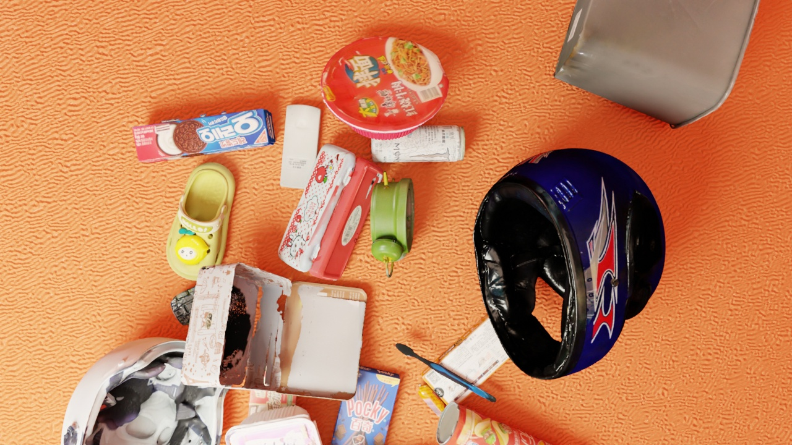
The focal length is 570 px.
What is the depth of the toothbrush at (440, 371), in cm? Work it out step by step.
Edges: (395, 344), (496, 401)
True size parallel to the image plane: about 18.5 cm
Apparent size = sqrt((496 - 395)^2 + (401 - 344)^2) = 116 px
Depth = focal length * true size / apparent size = 570 * 18.5 / 116 = 90.9 cm
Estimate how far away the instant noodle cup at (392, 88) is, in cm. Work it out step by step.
Edges: (321, 88), (448, 88)
True size parallel to the image plane: about 19.5 cm
Apparent size = 448 - 321 = 127 px
Depth = focal length * true size / apparent size = 570 * 19.5 / 127 = 87.5 cm
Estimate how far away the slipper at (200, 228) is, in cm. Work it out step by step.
Edges: (221, 164), (185, 278)
True size parallel to the image plane: about 18.6 cm
Apparent size = sqrt((221 - 185)^2 + (278 - 164)^2) = 120 px
Depth = focal length * true size / apparent size = 570 * 18.6 / 120 = 88.3 cm
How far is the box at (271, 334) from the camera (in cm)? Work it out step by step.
Edges: (189, 322), (362, 340)
True size parallel to the image plane: about 26.5 cm
Apparent size = sqrt((362 - 189)^2 + (340 - 322)^2) = 174 px
Depth = focal length * true size / apparent size = 570 * 26.5 / 174 = 86.8 cm
